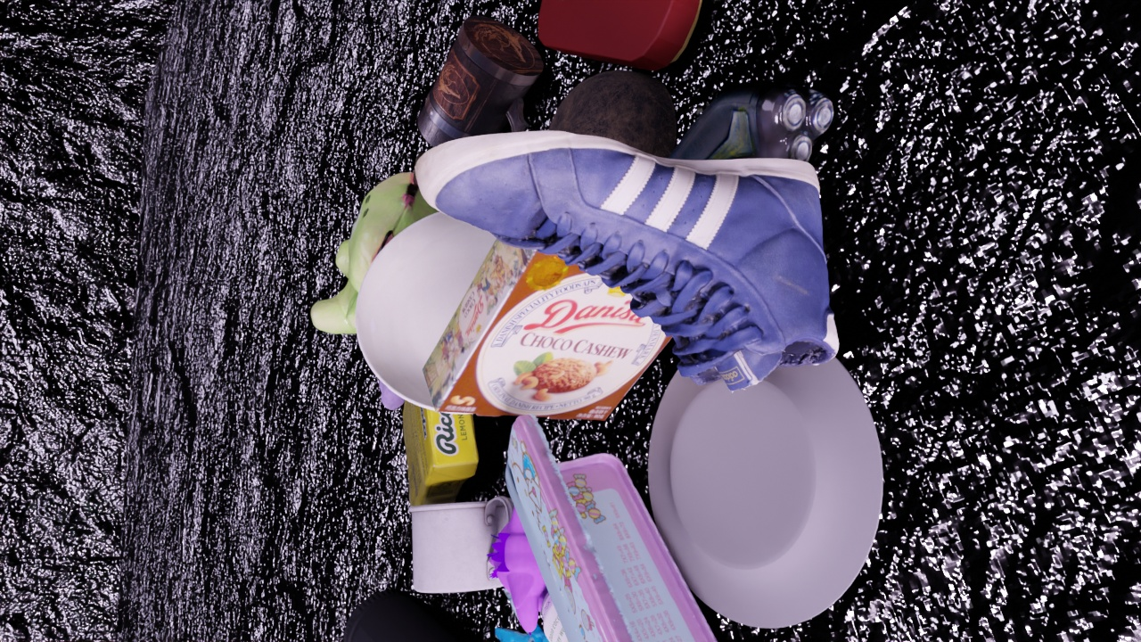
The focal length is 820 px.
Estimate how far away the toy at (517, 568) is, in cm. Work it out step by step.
Endpoints: (501, 529), (545, 641)
True span: about 8.6 cm
Span in the image = sqrt((545 - 501)^2 + (641 - 529)^2) = 120 px
Depth = focal length * true span / span in the image = 820 * 8.6 / 120 = 58.8 cm
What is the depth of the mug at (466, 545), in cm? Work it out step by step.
Endpoints: (409, 510), (512, 510)
True span: about 8.4 cm
Span in the image = 512 - 409 = 103 px
Depth = focal length * true span / span in the image = 820 * 8.4 / 103 = 66.9 cm
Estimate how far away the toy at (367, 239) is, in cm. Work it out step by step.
Endpoints: (414, 173), (314, 326)
True span: about 18.8 cm
Span in the image = sqrt((414 - 314)^2 + (326 - 173)^2) = 183 px
Depth = focal length * true span / span in the image = 820 * 18.8 / 183 = 84.2 cm
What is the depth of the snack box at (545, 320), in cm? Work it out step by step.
Endpoints: (457, 307), (621, 400)
True span: about 12.5 cm
Span in the image = sqrt((621 - 457)^2 + (400 - 307)^2) = 189 px
Depth = focal length * true span / span in the image = 820 * 12.5 / 189 = 54.2 cm
